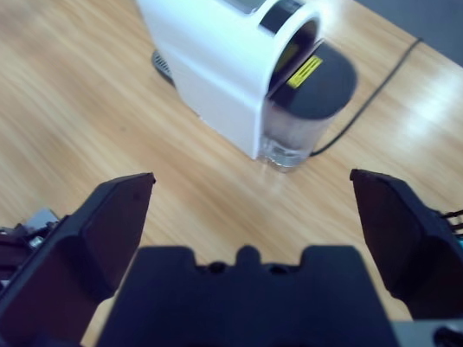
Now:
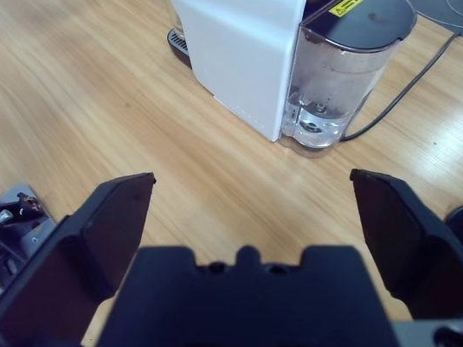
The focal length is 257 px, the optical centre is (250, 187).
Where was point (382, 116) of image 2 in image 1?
[345, 130]
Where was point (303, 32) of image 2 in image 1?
[268, 102]
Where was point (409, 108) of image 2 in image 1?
[369, 121]
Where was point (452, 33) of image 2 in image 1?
[413, 38]
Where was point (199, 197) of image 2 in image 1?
[194, 212]
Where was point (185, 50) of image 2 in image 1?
[169, 74]
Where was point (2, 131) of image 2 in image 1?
[13, 160]
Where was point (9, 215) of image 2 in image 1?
[42, 240]
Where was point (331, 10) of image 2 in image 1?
[290, 80]
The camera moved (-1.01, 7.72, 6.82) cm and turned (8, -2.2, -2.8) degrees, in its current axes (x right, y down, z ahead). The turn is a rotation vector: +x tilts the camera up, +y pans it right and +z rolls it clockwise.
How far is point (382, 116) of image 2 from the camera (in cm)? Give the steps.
Same point in image 1: (345, 130)
Lens distortion: small
Without the rotation = (345, 130) rotated by (-8, 2.2, 2.8) degrees = (356, 171)
Parallax in y = 171 - 116 = 55 px
Pixels from centre = 171 - 187 = -16 px
Depth = (focal length * move down - pixels from centre * move ahead) / parallax = (257 * 7.72 - (-16) * 6.82) / 55 = (1984.04 - (-109.12)) / 55 = 2093.16 / 55 = 38.1 cm
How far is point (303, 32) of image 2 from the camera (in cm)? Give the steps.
Same point in image 1: (268, 102)
Lens distortion: small
Without the rotation = (268, 102) rotated by (-8, 2.2, 2.8) degrees = (280, 141)
Parallax in y = 141 - 32 = 109 px
Pixels from centre = 141 - 187 = -46 px
Depth = (focal length * move down - pixels from centre * move ahead) / parallax = (257 * 7.72 - (-46) * 6.82) / 109 = (1984.04 - (-313.72)) / 109 = 2297.76 / 109 = 21.1 cm
